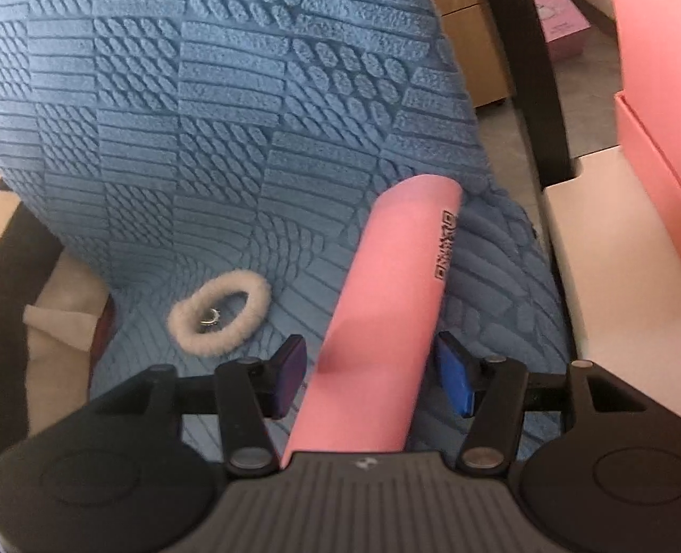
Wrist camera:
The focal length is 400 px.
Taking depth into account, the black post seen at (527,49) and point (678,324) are thirteen centimetres apart.
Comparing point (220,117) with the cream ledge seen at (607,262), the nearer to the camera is the cream ledge seen at (607,262).
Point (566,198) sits seventeen centimetres from the camera.
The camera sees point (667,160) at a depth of twelve centimetres.
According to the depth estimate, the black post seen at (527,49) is fourteen centimetres from the camera.
